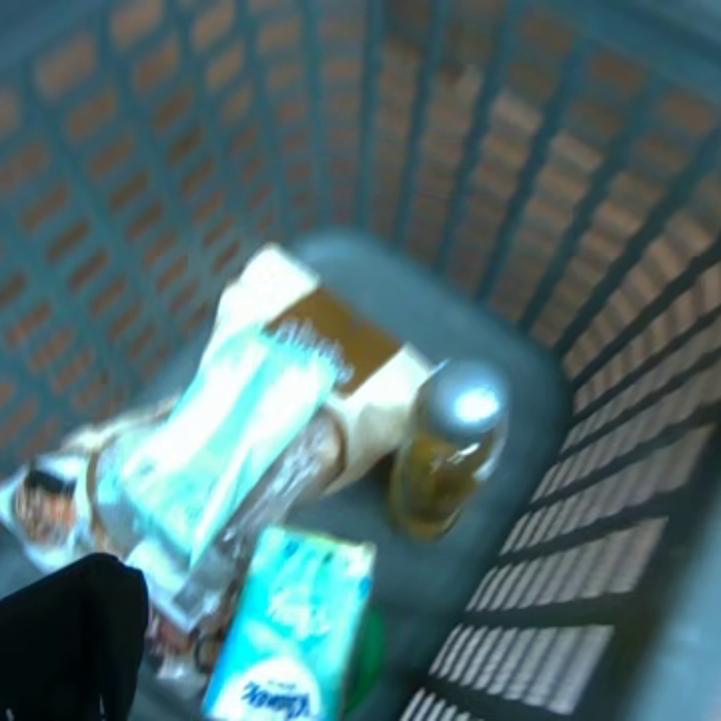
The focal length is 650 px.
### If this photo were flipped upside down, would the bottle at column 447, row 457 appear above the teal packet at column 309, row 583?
no

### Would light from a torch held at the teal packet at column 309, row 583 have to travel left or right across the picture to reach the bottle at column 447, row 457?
right

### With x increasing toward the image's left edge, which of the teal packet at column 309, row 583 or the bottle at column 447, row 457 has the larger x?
the teal packet

